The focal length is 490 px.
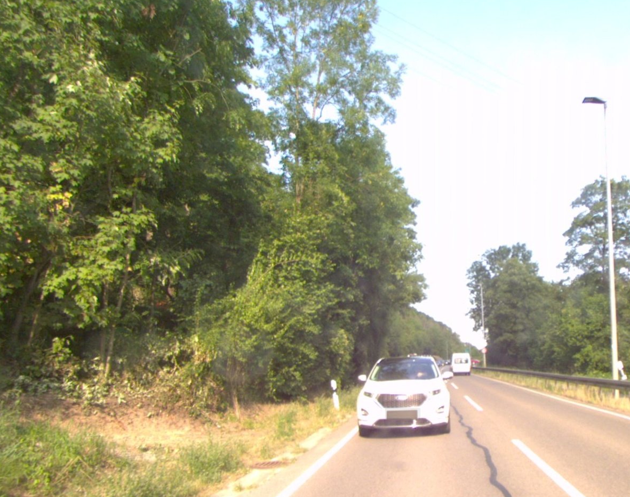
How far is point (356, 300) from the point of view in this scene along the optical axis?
2124 cm

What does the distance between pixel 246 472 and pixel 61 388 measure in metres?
4.47

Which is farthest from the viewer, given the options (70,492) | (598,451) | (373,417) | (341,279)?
(341,279)

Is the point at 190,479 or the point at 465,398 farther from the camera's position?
the point at 465,398

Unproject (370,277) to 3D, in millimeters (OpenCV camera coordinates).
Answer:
(2761, 1319, 23603)

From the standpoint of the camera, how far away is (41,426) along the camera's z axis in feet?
29.2

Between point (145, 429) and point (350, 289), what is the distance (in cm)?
1204

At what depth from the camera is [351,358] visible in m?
22.7

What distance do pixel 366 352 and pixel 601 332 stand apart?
51.5 feet

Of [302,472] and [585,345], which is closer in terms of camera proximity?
[302,472]

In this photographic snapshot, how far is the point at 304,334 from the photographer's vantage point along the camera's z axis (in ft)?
50.3

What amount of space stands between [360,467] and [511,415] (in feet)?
23.4

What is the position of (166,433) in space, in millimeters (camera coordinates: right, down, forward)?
(-2904, 3700, 10025)

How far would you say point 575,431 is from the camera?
8.94m

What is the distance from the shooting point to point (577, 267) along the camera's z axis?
37532 mm

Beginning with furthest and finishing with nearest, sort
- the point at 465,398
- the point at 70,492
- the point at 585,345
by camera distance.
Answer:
the point at 585,345 > the point at 465,398 > the point at 70,492

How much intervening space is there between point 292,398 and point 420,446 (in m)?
7.26

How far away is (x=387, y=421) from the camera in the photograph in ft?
28.8

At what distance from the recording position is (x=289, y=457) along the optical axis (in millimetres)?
8447

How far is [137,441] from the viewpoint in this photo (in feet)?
31.9

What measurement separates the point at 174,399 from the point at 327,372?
8.37 m

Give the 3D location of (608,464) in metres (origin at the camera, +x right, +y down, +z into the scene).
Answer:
(4.32, 3.09, 6.01)

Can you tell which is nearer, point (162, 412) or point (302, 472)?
point (302, 472)
